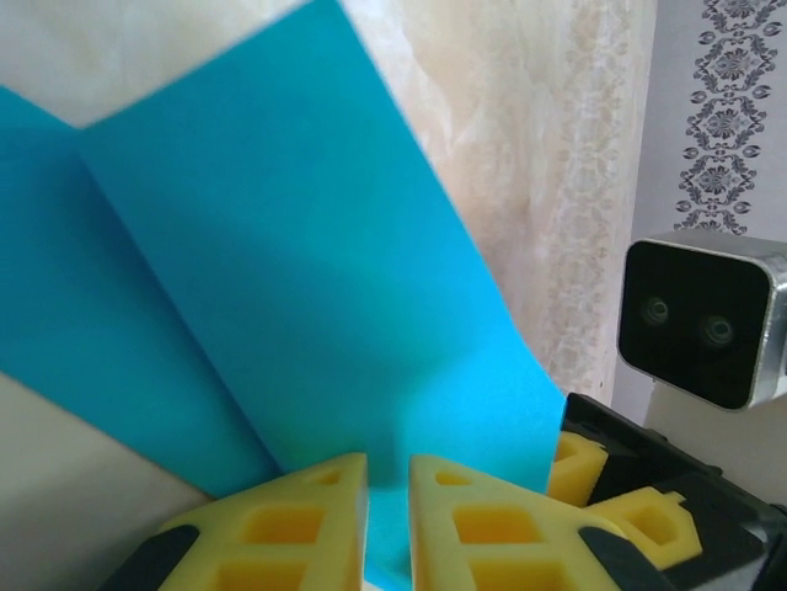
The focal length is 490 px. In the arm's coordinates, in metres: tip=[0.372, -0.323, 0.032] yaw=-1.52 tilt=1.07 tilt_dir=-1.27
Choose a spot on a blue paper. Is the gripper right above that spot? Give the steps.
Blue paper: at (94, 335)
Where the gripper would land: (329, 455)
Gap right in the picture ≈ -0.043 m
Gap up in the picture ≈ 0.037 m
Picture right, in the arm's axes = (cos(yaw), sin(yaw)) = (cos(-1.52), sin(-1.52)) = (0.051, -0.999)
Picture up, in the arm's axes = (-sin(yaw), cos(yaw)) = (0.999, 0.051)
Move = gap right · picture right + gap up · picture up = -0.043 · (0.051, -0.999) + 0.037 · (0.999, 0.051) = (0.035, 0.045) m
Goal = tip + move = (0.372, -0.323) + (0.035, 0.045) = (0.407, -0.278) m
Length of the move = √(0.035² + 0.045²) = 0.057 m
Lined up (within 0.02 m)? 0.057 ≥ 0.02, so no
